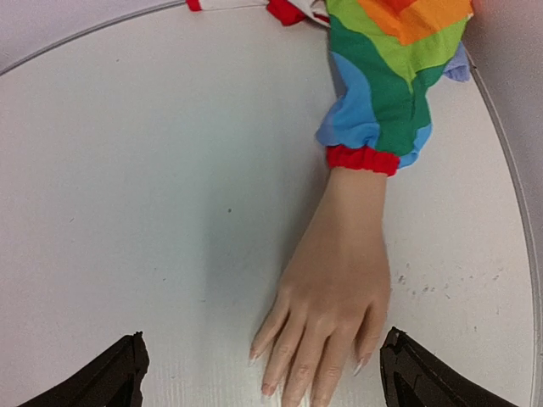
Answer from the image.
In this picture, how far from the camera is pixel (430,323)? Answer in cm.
Looks like 21.1 cm.

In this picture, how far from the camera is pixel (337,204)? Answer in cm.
Looks like 21.9 cm.

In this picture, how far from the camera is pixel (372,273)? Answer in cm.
Looks like 19.9 cm.

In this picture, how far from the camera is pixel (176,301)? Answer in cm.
Looks like 23.9 cm.

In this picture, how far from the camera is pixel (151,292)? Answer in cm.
Looks like 24.4 cm.

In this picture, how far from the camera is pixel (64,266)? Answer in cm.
Looks like 25.9 cm.

